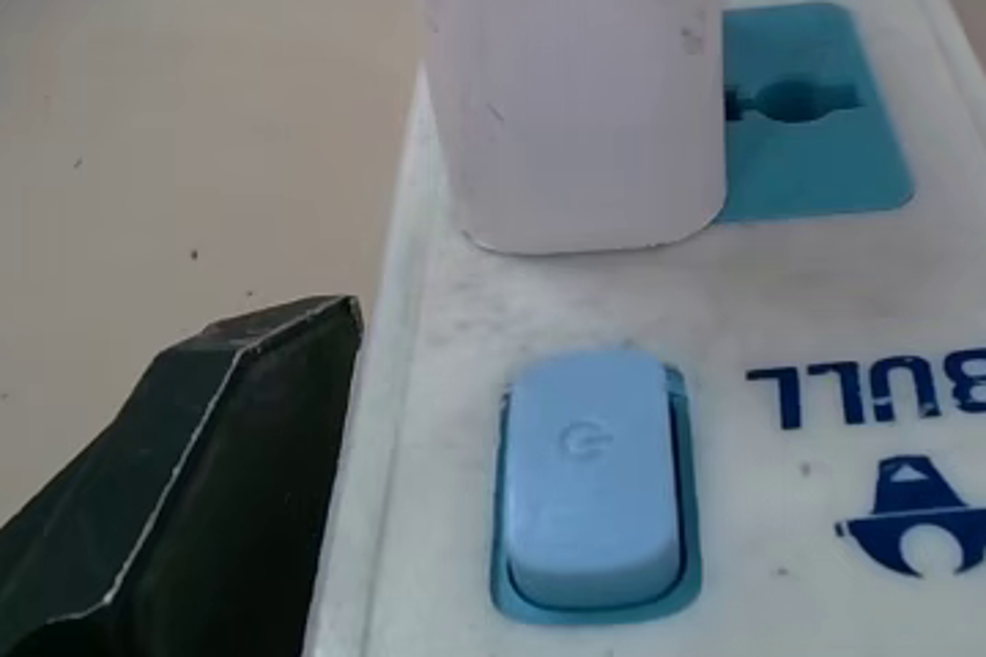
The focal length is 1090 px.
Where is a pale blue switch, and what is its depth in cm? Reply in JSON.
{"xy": [590, 483], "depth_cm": 6.8}
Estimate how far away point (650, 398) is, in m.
0.07
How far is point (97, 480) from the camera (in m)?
0.07
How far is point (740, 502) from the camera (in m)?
0.07
